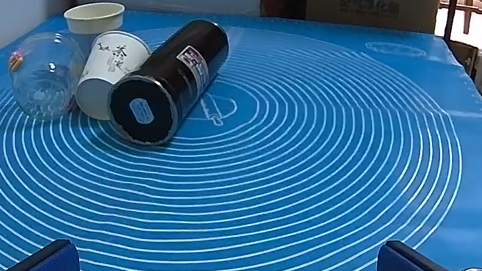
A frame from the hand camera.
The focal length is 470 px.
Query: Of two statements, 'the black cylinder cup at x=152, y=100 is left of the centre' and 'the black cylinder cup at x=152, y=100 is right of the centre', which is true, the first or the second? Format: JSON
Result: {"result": "the first"}
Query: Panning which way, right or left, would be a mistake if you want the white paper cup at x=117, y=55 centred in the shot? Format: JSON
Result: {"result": "right"}
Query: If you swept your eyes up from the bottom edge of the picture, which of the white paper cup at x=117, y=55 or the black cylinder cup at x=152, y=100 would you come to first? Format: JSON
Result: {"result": "the black cylinder cup"}
